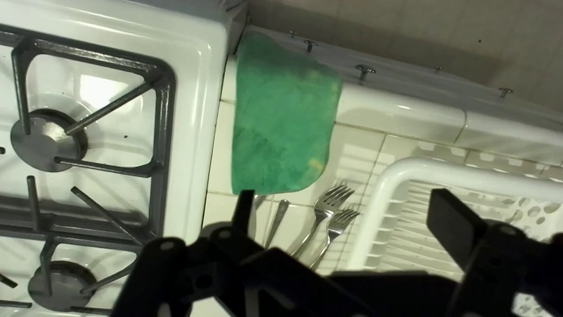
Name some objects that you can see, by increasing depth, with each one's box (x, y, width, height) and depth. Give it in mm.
white dish rack: [345, 158, 218, 159], 303 mm
white gas stove: [0, 0, 246, 316], 311 mm
green cloth: [231, 32, 111, 163], 340 mm
silver fork: [291, 184, 64, 74], 403 mm
silver knife: [264, 199, 25, 49], 404 mm
silver fork: [310, 209, 49, 62], 417 mm

